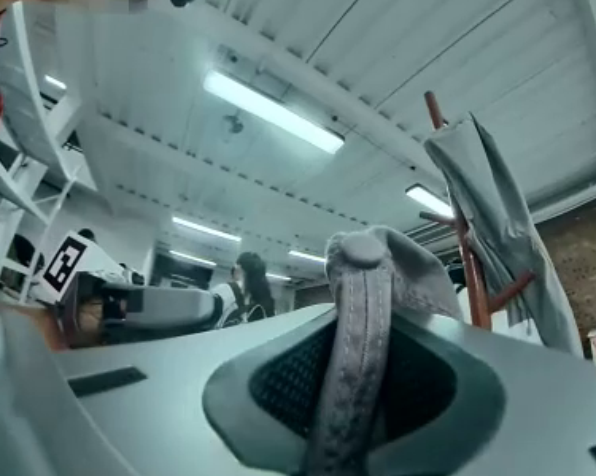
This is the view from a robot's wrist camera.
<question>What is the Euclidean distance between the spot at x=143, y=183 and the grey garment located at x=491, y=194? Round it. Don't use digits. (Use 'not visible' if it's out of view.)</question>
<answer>four hundred sixty-eight centimetres</answer>
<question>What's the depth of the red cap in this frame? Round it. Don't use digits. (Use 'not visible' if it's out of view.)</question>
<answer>not visible</answer>
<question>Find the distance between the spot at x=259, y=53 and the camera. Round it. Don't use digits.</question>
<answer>one hundred forty-six centimetres</answer>
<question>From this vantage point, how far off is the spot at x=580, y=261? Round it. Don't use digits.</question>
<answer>one hundred ninety-eight centimetres</answer>
